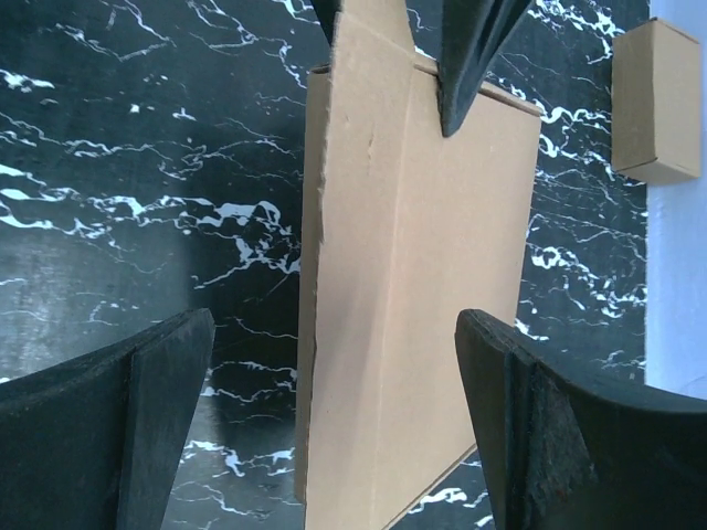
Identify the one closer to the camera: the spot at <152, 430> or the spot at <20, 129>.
the spot at <152, 430>

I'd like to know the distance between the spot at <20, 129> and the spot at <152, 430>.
~11.4 inches

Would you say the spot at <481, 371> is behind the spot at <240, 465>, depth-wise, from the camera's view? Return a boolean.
false

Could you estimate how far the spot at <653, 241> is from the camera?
~22.3 inches

